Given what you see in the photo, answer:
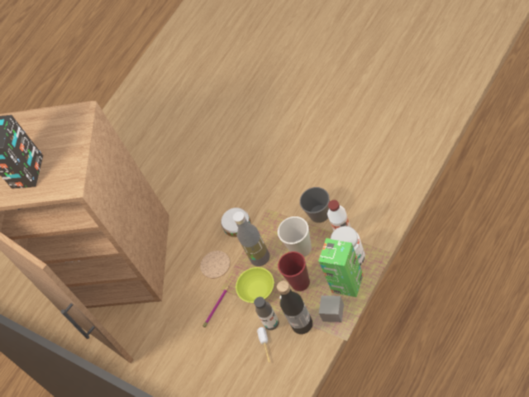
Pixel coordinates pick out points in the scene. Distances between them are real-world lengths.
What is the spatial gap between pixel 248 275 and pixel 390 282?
1033mm

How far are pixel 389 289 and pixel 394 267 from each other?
0.308 ft

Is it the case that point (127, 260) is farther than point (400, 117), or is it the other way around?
point (400, 117)

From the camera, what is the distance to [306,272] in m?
2.633

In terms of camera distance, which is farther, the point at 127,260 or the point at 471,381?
the point at 471,381

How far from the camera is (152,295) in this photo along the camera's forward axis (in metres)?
2.760

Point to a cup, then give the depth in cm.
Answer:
(295, 235), 276.2 cm

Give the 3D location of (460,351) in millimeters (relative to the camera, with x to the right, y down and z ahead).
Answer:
(690, 536, 3424)

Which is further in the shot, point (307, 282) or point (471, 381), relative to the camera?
point (471, 381)

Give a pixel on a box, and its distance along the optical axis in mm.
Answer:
[17,155], 2295 mm

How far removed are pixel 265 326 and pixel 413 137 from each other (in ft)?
2.366

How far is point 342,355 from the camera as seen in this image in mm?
3526

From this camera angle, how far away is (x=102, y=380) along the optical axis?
2427 millimetres

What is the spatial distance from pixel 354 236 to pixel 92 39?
8.233 feet

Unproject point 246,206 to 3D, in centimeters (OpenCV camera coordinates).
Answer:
(-5.3, 2.3, 289.1)

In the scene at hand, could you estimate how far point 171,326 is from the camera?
2740 mm

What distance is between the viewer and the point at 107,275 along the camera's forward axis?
2694 mm

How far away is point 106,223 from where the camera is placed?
2447 millimetres

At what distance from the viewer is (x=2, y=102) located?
463.0 centimetres
